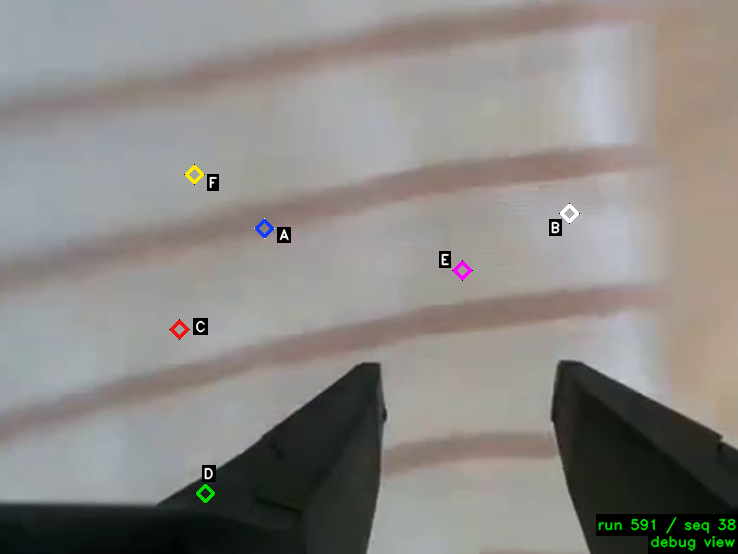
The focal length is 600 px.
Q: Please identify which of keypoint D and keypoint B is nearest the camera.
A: keypoint D
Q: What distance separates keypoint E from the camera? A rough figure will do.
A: about 15 cm
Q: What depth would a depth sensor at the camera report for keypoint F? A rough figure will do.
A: about 14 cm
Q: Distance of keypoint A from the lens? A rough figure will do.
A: about 15 cm
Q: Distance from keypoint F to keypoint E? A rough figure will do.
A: about 7 cm
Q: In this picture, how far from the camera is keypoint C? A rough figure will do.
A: about 15 cm
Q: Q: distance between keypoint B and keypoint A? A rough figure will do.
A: about 8 cm
